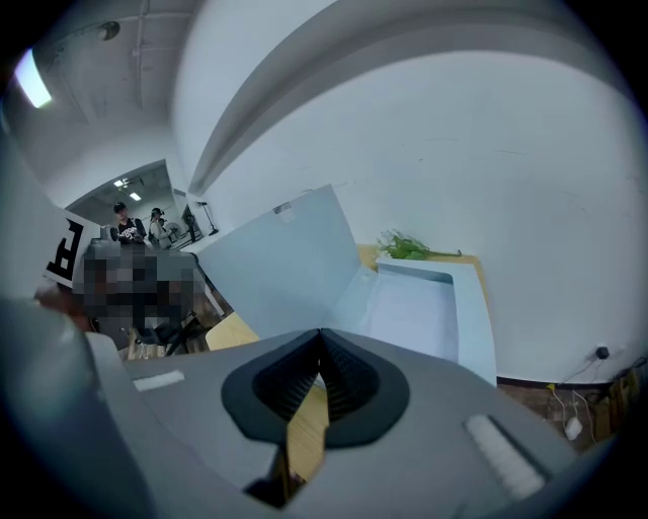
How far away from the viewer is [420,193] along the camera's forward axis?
43.4 cm

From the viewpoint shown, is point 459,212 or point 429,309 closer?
point 429,309

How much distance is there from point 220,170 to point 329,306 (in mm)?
1644

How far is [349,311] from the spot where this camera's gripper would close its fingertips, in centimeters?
29.0

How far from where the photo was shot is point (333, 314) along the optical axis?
1.244ft

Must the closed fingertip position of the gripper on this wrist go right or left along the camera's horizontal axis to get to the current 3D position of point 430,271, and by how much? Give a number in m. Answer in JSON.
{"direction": "right", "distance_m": 0.279}

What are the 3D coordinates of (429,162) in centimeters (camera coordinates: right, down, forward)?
(32.8, -29.0, 37.0)

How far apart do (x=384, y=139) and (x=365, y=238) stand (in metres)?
0.392

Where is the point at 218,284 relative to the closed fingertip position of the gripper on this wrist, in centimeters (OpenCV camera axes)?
(-14.4, -1.4, 8.8)

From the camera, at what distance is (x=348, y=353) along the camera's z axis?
0.248ft

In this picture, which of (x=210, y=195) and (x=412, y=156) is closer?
(x=412, y=156)

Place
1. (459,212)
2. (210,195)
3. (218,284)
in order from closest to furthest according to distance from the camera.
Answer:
1. (218,284)
2. (459,212)
3. (210,195)

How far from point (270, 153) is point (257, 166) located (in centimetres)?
17.5

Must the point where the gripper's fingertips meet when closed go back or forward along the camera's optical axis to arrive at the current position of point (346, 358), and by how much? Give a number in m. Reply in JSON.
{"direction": "back", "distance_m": 0.030}

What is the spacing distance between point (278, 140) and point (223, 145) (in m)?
0.718

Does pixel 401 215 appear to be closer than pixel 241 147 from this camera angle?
Yes

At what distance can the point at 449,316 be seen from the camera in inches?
10.04

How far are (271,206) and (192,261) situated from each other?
34.95 inches

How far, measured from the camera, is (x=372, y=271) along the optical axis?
469 mm

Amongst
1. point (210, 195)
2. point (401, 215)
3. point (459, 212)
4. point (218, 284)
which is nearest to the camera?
point (218, 284)

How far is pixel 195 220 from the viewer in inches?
89.58

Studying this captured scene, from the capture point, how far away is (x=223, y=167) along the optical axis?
1.160m

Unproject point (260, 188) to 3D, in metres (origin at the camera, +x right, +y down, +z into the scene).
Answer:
(-0.422, -0.469, 0.950)

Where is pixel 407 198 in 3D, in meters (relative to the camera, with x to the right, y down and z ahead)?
(0.291, -0.202, 0.469)

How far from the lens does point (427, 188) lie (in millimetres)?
411

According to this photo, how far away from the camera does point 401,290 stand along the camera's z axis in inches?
14.32

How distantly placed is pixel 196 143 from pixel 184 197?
1.898 metres
